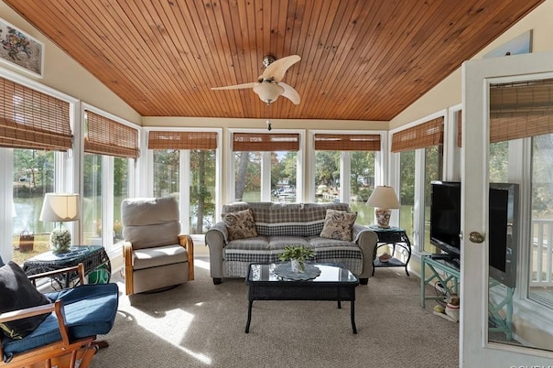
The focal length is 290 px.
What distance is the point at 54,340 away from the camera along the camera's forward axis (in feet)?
5.48

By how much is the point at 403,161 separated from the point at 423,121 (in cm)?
94

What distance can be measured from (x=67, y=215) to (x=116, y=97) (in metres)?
2.08

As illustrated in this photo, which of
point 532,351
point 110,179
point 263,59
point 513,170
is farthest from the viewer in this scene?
point 110,179

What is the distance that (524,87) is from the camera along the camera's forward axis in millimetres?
1884

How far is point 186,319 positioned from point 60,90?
256 centimetres

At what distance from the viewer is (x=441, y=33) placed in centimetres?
257

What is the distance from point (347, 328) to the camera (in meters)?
2.53

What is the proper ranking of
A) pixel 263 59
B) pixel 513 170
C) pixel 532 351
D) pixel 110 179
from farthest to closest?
pixel 110 179 > pixel 263 59 > pixel 513 170 > pixel 532 351

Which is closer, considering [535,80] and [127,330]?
[535,80]

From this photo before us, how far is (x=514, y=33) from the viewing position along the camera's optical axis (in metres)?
2.45

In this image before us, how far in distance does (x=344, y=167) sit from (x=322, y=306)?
265 centimetres

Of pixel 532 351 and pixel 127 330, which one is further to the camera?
pixel 127 330

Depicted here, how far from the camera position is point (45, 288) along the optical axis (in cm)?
264

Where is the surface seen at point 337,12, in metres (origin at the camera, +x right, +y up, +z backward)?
(0.49, 1.39, -2.34)

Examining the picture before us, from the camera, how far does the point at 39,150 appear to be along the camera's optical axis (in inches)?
106

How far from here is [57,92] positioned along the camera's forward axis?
2748 millimetres

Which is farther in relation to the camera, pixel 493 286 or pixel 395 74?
pixel 395 74

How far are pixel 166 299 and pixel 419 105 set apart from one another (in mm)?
4042

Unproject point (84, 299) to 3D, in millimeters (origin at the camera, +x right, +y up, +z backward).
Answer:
(-1389, -839, -2048)

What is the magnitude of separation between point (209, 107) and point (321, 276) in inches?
120

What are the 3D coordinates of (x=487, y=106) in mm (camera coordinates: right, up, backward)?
(1387, 508, -1899)

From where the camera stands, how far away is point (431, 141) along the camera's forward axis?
3.60 m
